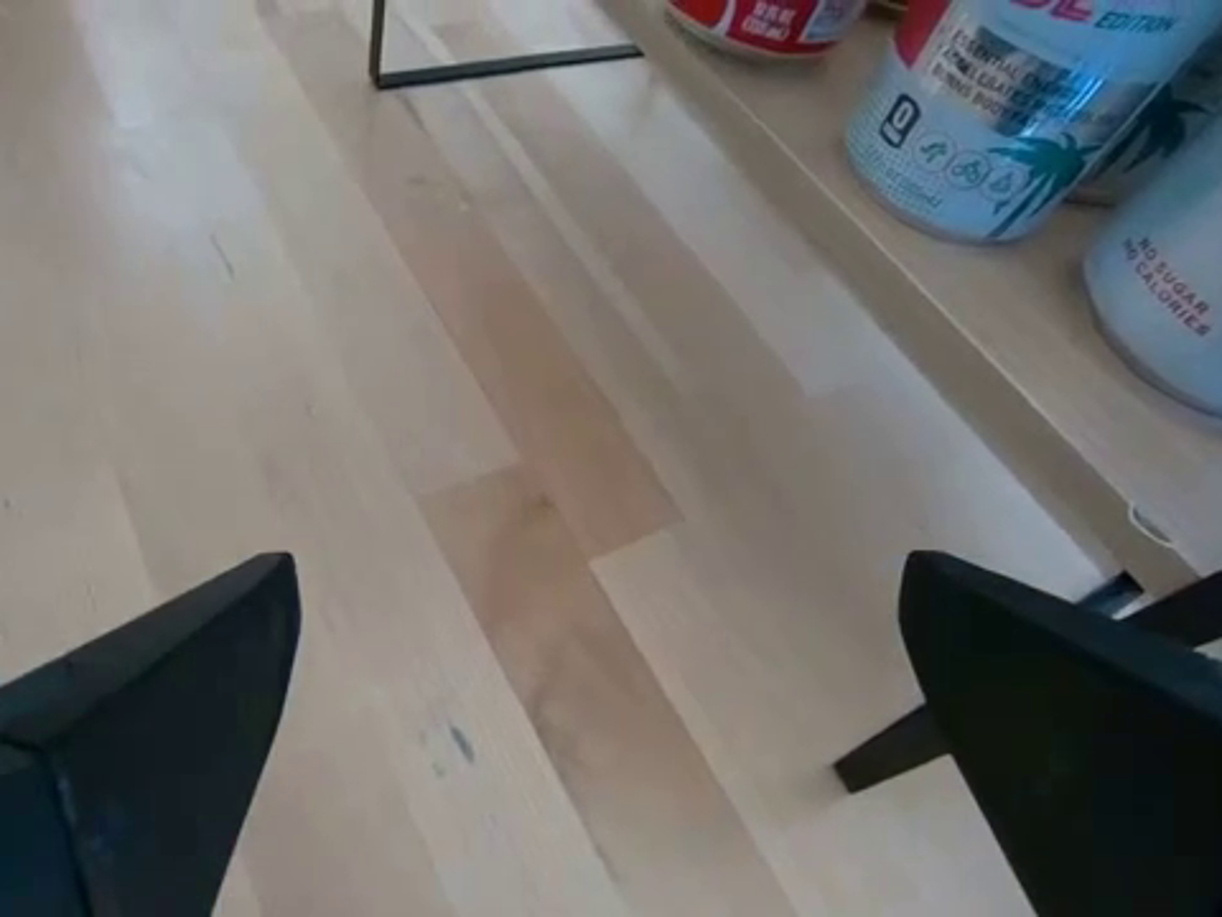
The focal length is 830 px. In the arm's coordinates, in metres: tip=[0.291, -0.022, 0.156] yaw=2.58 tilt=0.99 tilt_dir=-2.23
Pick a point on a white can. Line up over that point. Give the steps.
White can: at (1017, 80)
Where the gripper would land: (468, 839)
Gap right in the picture ≈ 0.093 m
Gap up in the picture ≈ 0.119 m
Picture right, in the arm's axes = (cos(yaw), sin(yaw)) = (cos(2.58), sin(2.58)) = (-0.846, 0.533)
Picture up, in the arm's axes = (-sin(yaw), cos(yaw)) = (-0.533, -0.846)
Move = gap right · picture right + gap up · picture up = 0.093 · (-0.846, 0.533) + 0.119 · (-0.533, -0.846) = (-0.142, -0.051) m
Target = tip + move = (0.291, -0.022) + (-0.142, -0.051) = (0.149, -0.073) m
Length of the move = √((-0.142)² + (-0.051)²) = 0.151 m
Lined up before moving (within 0.02 m)? 0.151 ≥ 0.02, so no
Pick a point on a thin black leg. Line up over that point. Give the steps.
Thin black leg: at (905, 747)
Where the gripper would land: (468, 839)
Gap right in the picture ≈ 0.131 m
Gap up in the picture ≈ 0.025 m
Picture right, in the arm's axes = (cos(yaw), sin(yaw)) = (cos(2.58), sin(2.58)) = (-0.846, 0.533)
Picture up, in the arm's axes = (-sin(yaw), cos(yaw)) = (-0.533, -0.846)
Move = gap right · picture right + gap up · picture up = 0.131 · (-0.846, 0.533) + 0.025 · (-0.533, -0.846) = (-0.124, 0.049) m
Target = tip + move = (0.291, -0.022) + (-0.124, 0.049) = (0.167, 0.027) m
Length of the move = √((-0.124)² + 0.049²) = 0.133 m
Lined up before moving (within 0.02 m)? 0.133 ≥ 0.02, so no
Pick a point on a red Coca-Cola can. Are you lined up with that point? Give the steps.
Red Coca-Cola can: at (780, 39)
Where the gripper would land: (468, 839)
Gap right in the picture ≈ 0.065 m
Gap up in the picture ≈ 0.182 m
Picture right, in the arm's axes = (cos(yaw), sin(yaw)) = (cos(2.58), sin(2.58)) = (-0.846, 0.533)
Picture up, in the arm's axes = (-sin(yaw), cos(yaw)) = (-0.533, -0.846)
Move = gap right · picture right + gap up · picture up = 0.065 · (-0.846, 0.533) + 0.182 · (-0.533, -0.846) = (-0.152, -0.119) m
Target = tip + move = (0.291, -0.022) + (-0.152, -0.119) = (0.139, -0.141) m
Length of the move = √((-0.152)² + (-0.119)²) = 0.193 m
Lined up (within 0.02 m)? 0.193 ≥ 0.02, so no
